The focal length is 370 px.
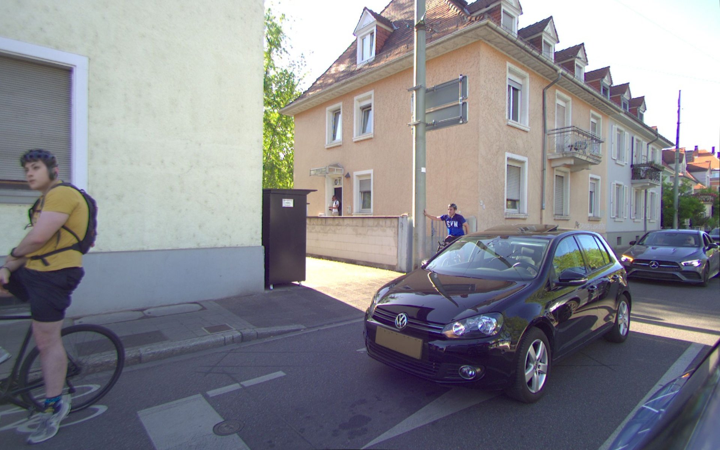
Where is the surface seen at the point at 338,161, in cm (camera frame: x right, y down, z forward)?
(-80, -275, 1787)

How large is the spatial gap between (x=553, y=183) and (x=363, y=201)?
813cm

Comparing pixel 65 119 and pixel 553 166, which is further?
pixel 553 166

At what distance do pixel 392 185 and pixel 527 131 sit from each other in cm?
540

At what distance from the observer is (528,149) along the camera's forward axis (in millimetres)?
14262

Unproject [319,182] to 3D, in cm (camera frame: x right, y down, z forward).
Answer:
(-184, -191, 1912)

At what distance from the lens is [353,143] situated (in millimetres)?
17002

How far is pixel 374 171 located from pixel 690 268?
1052 cm

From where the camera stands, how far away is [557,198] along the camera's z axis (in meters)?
16.4

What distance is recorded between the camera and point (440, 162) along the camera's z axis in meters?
13.3

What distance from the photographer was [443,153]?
1320 cm

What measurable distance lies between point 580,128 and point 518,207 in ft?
13.8

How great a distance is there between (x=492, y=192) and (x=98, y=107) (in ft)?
36.2

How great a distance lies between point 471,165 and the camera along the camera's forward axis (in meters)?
12.3

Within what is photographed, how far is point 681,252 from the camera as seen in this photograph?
9479mm

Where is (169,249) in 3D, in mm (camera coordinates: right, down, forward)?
(-3052, 460, 6122)

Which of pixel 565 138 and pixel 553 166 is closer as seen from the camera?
pixel 553 166

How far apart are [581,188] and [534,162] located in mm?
5024

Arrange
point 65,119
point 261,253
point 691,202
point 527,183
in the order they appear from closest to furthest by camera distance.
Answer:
point 65,119, point 261,253, point 527,183, point 691,202

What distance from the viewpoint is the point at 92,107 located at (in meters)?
5.47

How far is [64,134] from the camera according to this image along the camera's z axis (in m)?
5.37

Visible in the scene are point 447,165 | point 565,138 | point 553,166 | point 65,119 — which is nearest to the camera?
point 65,119
